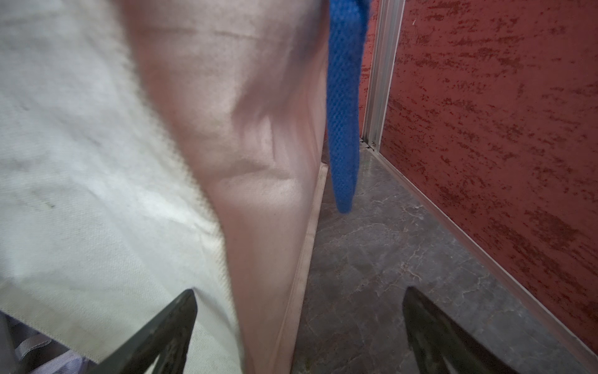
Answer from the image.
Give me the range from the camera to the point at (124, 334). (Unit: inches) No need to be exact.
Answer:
6 in from the camera.
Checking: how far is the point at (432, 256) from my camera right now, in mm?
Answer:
Estimated at 238 mm.
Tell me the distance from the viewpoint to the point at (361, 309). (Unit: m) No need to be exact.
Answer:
The depth is 0.20 m.
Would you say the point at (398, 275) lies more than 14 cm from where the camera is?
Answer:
Yes
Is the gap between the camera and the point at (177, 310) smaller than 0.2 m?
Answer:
Yes
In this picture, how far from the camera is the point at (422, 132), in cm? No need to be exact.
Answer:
About 37 cm.
